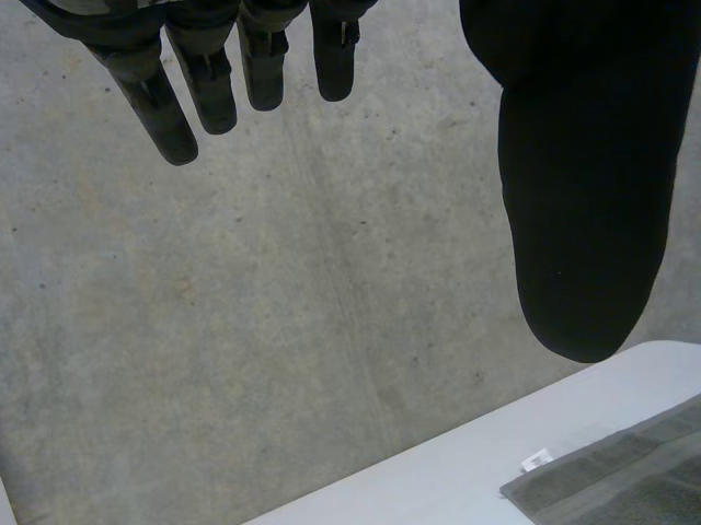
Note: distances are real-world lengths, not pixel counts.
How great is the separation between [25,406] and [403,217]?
2.239ft

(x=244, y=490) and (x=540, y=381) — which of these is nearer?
(x=244, y=490)

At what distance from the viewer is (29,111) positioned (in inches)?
25.67

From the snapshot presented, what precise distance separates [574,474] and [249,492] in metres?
0.504

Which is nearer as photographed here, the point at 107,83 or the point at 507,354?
the point at 107,83

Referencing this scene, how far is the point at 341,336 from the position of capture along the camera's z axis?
2.530 ft

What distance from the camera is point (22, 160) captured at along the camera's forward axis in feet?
2.126

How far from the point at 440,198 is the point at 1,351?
76.6cm

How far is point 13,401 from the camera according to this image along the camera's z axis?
0.636 meters

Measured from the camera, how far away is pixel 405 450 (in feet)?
2.606

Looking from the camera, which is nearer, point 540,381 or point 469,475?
point 469,475

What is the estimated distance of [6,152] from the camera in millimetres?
643

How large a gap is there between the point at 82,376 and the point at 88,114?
0.413 meters

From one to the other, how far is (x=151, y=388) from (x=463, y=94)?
78.5cm

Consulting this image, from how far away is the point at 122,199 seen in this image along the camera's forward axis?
683 millimetres

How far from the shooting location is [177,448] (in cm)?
69.3

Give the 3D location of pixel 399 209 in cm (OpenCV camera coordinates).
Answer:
(8.9, -10.7, 80.8)

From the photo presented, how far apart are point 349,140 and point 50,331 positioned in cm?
58.0

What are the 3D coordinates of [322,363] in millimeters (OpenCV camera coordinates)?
(-51, 173, 761)

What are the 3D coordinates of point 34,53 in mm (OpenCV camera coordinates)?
(-488, -329, 657)

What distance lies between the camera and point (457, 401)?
82.7 centimetres
